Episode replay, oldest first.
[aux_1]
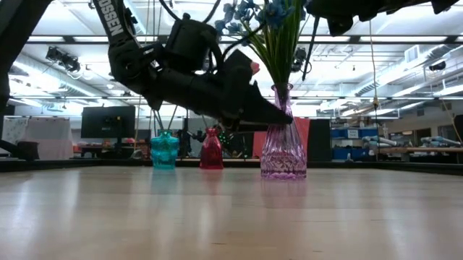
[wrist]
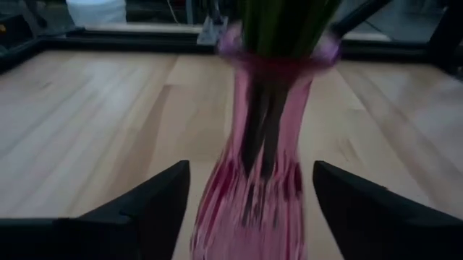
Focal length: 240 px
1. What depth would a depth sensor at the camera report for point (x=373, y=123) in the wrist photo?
approx. 281 mm
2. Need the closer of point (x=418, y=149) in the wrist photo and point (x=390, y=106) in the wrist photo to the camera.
point (x=418, y=149) in the wrist photo
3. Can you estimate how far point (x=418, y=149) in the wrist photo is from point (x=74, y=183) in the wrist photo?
approx. 339 mm
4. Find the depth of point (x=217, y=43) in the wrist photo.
approx. 428 mm
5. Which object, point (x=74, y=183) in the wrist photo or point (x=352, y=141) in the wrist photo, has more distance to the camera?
point (x=352, y=141) in the wrist photo
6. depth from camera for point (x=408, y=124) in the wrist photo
approx. 282 mm
